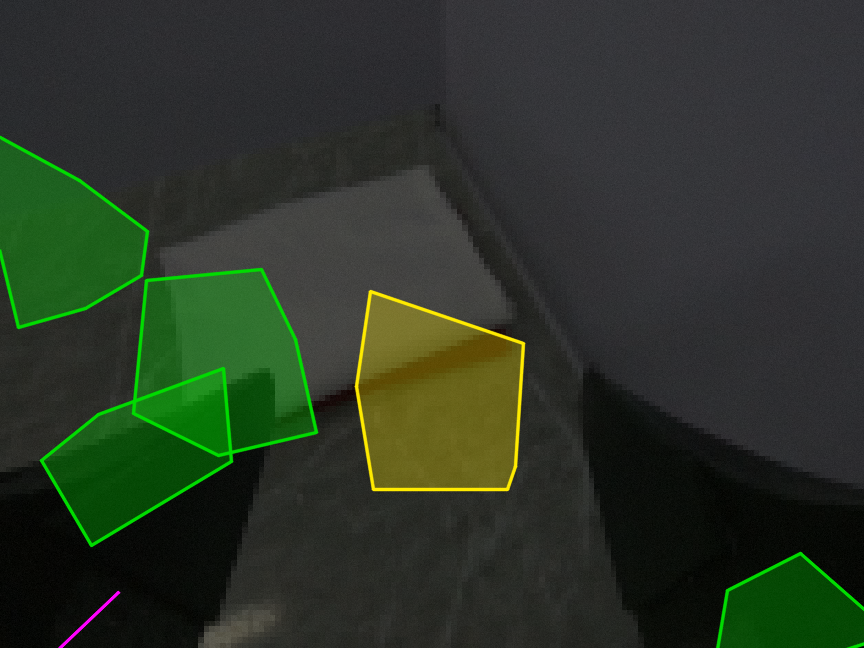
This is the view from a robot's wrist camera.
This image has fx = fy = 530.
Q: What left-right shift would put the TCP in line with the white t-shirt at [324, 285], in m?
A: 0.101 metres to the left
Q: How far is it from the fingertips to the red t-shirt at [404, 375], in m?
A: 0.319 metres
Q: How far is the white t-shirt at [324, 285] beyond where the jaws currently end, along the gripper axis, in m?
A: 0.242 metres
